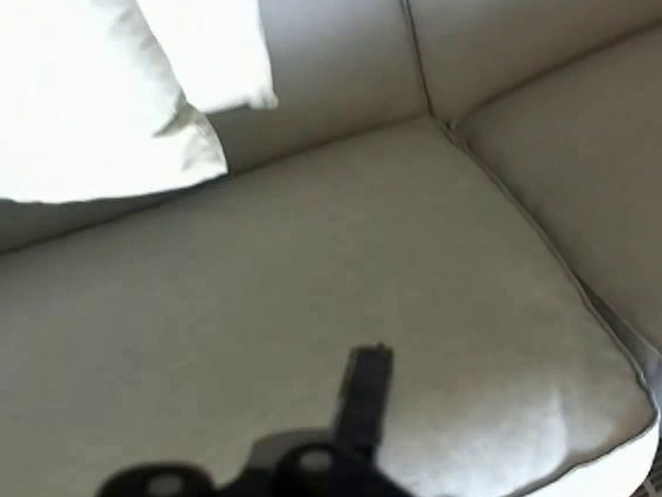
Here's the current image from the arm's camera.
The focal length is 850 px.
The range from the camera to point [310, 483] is 11.0 cm.
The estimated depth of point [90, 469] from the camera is 62.6 cm.
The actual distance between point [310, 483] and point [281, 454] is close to 0.8 cm.
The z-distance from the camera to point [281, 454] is 11.7 cm.
